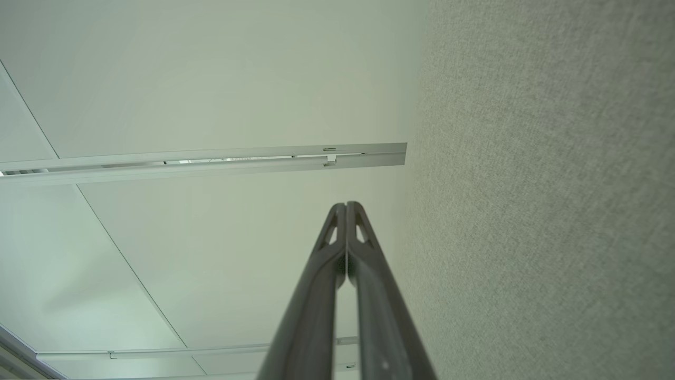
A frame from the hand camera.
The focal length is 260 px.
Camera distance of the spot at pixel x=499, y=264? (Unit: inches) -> 7.3 in.
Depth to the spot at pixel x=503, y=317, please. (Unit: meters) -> 0.183 m.
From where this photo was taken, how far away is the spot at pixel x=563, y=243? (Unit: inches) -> 5.2 in.
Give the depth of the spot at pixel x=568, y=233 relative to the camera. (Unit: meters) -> 0.129 m.
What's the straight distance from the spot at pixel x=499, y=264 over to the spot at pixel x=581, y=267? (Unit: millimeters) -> 64 mm.
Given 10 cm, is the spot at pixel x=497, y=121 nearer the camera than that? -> No.
